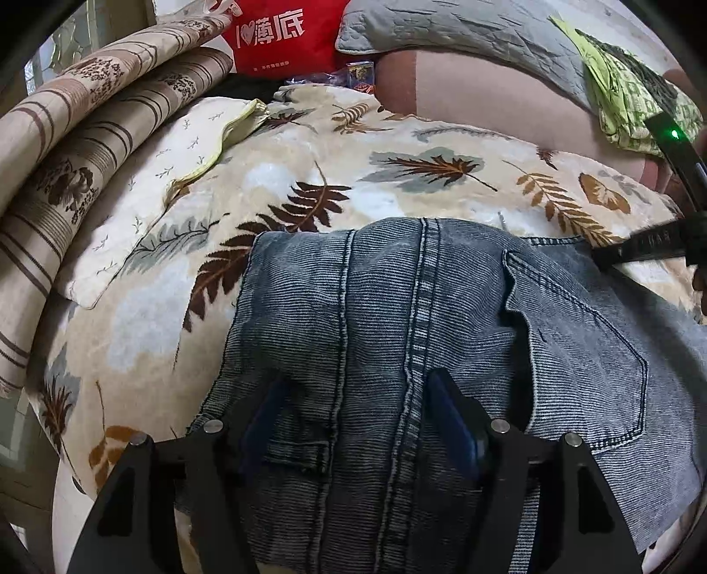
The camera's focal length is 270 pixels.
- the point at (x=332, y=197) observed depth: 9.1 inches.
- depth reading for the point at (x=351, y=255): 4.9 inches.
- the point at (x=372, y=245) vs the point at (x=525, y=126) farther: The point at (x=525, y=126).
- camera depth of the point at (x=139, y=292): 6.6 inches.
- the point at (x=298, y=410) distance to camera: 3.9 inches.
